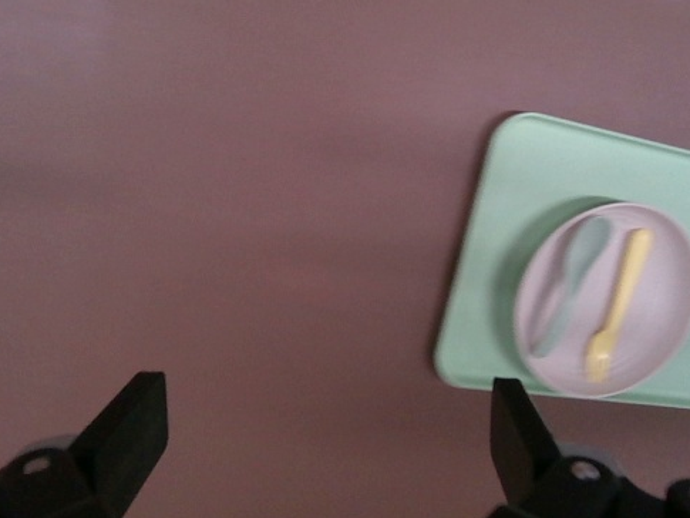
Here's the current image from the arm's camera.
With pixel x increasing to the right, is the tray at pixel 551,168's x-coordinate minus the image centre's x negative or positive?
Positive.

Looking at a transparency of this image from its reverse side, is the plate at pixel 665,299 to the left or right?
Left.

